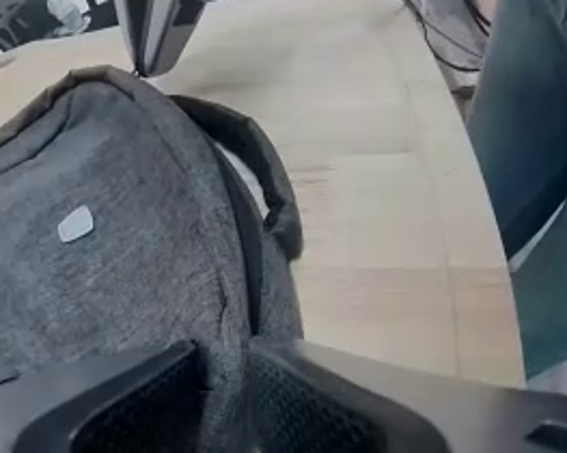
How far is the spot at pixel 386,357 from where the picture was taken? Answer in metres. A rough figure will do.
about 0.15 m
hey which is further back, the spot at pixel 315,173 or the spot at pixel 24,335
the spot at pixel 315,173
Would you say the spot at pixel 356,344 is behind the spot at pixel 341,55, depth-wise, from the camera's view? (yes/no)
no
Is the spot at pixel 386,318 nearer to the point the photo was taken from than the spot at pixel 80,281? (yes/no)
no
